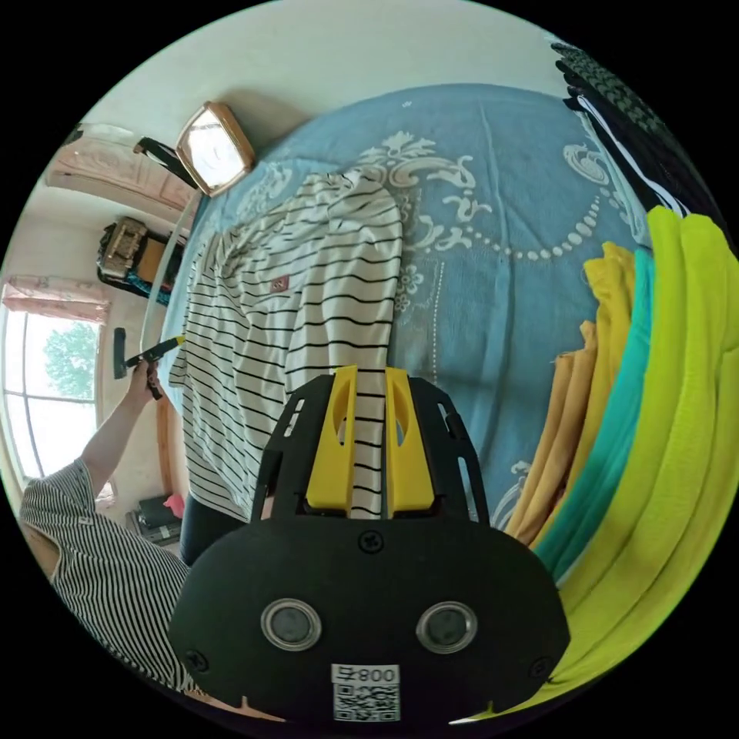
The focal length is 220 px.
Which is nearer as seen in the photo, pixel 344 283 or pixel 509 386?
pixel 509 386

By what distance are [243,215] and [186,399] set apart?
21.06 inches

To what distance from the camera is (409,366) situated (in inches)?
8.78

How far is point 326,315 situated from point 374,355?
8.2 centimetres

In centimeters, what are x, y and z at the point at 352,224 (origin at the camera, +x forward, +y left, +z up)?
(26.5, 2.7, 21.6)

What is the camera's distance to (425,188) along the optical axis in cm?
22.5

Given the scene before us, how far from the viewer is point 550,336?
0.160m

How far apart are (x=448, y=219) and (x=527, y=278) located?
0.119m

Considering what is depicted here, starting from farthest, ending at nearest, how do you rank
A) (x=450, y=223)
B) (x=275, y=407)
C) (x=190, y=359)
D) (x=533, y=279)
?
(x=190, y=359)
(x=275, y=407)
(x=450, y=223)
(x=533, y=279)

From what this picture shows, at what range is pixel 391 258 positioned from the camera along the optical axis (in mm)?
237

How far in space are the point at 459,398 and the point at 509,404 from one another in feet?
0.162

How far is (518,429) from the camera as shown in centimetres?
17.0

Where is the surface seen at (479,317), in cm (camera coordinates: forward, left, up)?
(19.3, -10.6, 5.7)

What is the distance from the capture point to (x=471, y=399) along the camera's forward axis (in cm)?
19.2

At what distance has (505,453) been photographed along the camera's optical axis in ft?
0.569

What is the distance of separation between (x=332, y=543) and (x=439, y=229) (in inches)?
11.46

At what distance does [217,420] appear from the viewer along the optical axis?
384mm

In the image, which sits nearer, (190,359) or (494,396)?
(494,396)

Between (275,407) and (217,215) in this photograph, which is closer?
(275,407)

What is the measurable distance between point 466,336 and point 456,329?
11 mm

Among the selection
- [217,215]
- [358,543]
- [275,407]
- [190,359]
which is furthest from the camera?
[217,215]

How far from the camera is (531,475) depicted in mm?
146

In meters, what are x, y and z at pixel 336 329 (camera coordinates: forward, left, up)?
(0.243, 0.040, 0.053)
